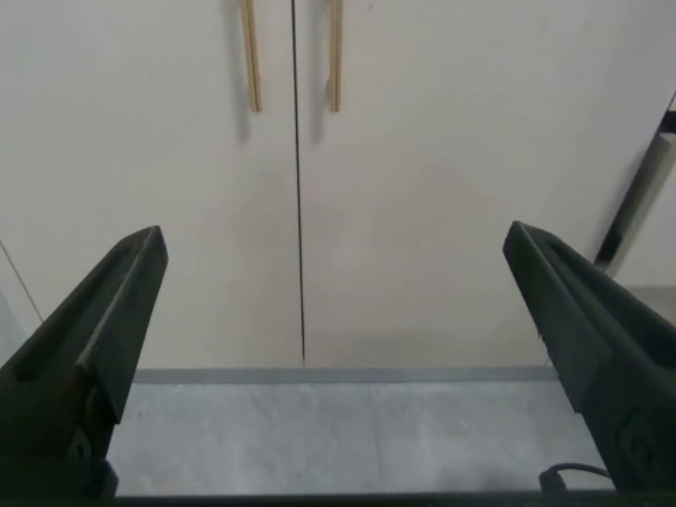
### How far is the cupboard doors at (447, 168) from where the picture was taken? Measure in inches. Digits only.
21.3

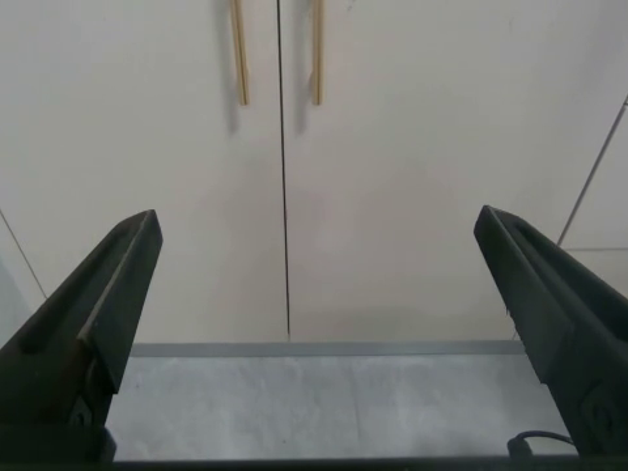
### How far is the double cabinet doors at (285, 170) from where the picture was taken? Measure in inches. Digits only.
21.4

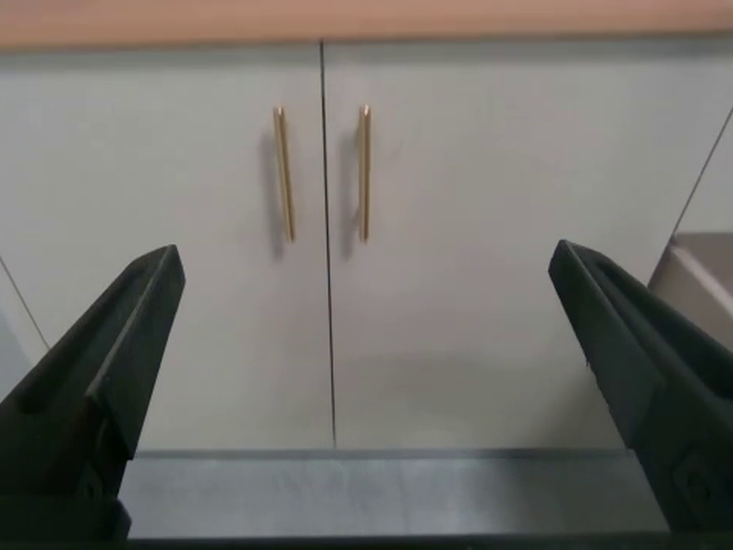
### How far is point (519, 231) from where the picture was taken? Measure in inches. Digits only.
22.7

